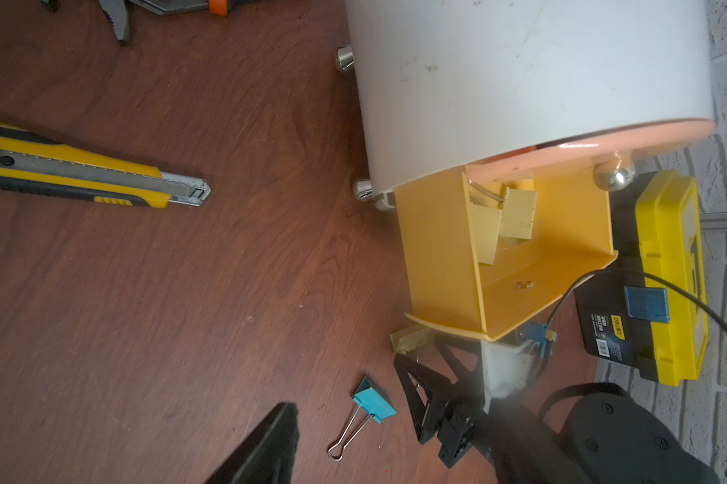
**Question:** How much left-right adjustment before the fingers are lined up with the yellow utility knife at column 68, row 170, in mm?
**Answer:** Left by 208 mm

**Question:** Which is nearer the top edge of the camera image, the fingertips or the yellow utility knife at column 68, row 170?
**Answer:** The yellow utility knife at column 68, row 170

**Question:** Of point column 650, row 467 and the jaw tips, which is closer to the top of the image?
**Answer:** The jaw tips

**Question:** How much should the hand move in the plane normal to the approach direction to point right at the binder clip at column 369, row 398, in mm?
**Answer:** Left by 30 mm; down by 192 mm

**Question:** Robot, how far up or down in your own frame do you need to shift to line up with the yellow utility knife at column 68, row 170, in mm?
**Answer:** Up by 49 mm

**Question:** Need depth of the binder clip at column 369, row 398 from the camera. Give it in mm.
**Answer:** 313 mm

